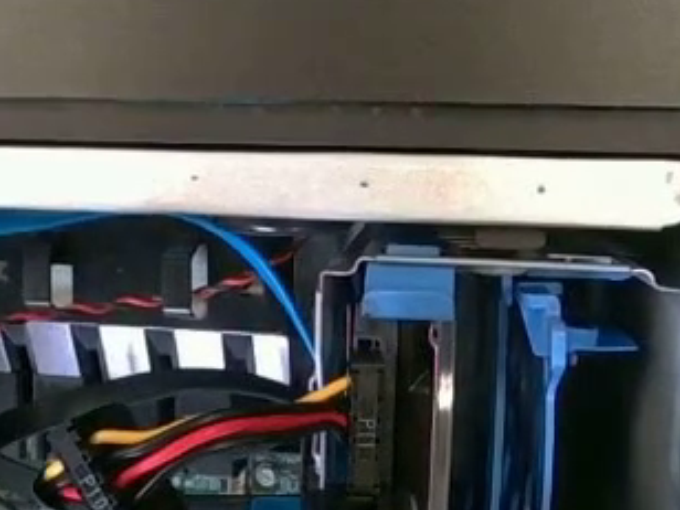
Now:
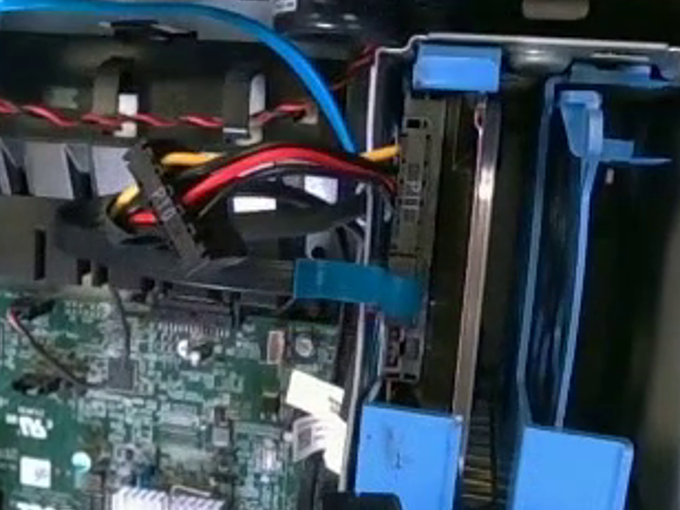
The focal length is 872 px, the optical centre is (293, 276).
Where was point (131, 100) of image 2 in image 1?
[65, 271]
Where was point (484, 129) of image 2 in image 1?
[440, 344]
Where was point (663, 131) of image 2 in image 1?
[626, 302]
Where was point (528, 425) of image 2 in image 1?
out of view
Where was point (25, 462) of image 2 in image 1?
out of view
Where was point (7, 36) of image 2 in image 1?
out of view
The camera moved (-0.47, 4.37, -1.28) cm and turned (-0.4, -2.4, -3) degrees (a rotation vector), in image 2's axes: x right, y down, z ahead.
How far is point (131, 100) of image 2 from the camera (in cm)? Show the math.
Match in image 1: (65, 271)
Lens distortion: small
With the camera's turn undone = (65, 271) rotated by (0.4, 2.4, 3) degrees = (104, 254)
Shift in y = 254 - 100 = 154 px
Pixels from centre = 254 - 276 = -22 px
Depth = (focal length * move down - pixels from centre * move ahead) / shift = (872 * 4.37 - (-22) * (-1.28)) / 154 = (3810.64 - 28.16) / 154 = 3782.48 / 154 = 24.6 cm
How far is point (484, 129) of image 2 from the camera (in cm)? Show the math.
Match in image 1: (440, 344)
Lens distortion: small
With the camera's turn undone = (440, 344) rotated by (0.4, 2.4, 3) degrees = (474, 347)
Shift in y = 347 - 129 = 218 px
Pixels from centre = 347 - 276 = 71 px
Depth = (focal length * move down - pixels from centre * move ahead) / shift = (872 * 4.37 - 71 * (-1.28)) / 218 = (3810.64 - (-90.88)) / 218 = 3901.52 / 218 = 17.9 cm
